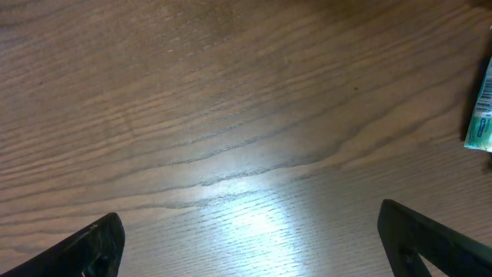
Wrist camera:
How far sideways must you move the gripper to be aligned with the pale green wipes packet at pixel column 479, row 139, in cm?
Right: 18.7 cm.
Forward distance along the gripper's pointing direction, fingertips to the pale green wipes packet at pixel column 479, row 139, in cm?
10.8 cm.
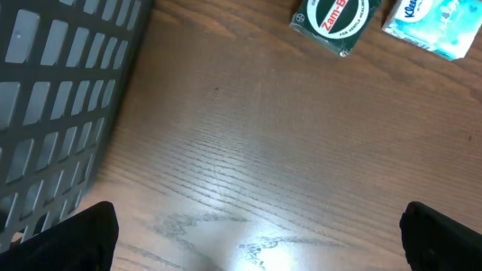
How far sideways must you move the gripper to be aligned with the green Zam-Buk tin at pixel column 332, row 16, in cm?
Right: 7.0 cm.
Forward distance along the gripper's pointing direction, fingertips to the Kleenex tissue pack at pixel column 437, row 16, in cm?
20.0 cm.
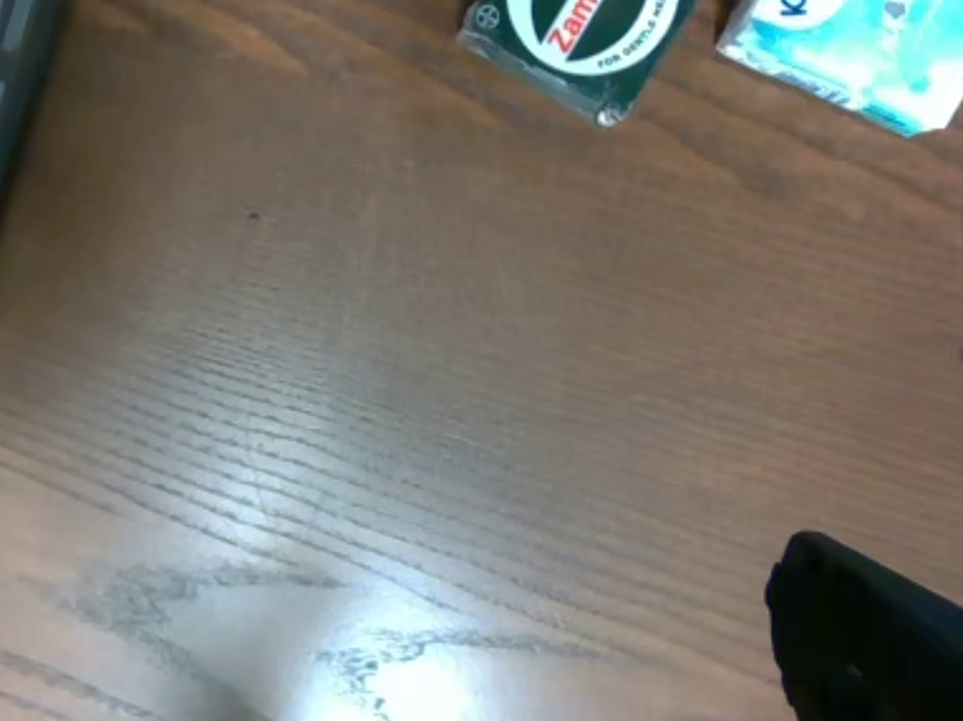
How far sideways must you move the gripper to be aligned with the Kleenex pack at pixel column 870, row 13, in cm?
Right: 16.1 cm.
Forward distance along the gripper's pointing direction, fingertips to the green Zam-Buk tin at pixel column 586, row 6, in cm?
20.8 cm.
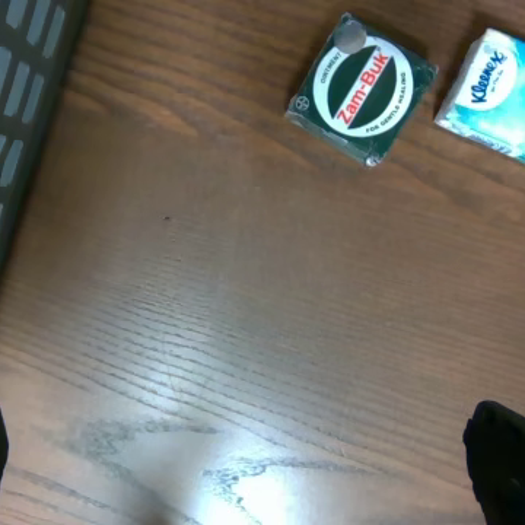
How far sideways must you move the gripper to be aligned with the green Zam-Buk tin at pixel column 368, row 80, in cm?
Right: 7.7 cm.
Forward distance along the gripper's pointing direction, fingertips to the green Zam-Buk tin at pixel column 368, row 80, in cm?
21.1 cm.
